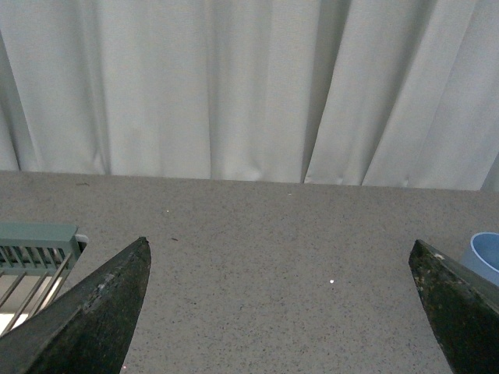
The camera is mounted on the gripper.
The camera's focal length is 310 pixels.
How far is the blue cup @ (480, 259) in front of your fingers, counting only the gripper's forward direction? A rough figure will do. 7in
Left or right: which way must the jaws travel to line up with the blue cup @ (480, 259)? right
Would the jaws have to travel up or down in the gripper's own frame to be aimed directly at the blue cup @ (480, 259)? down
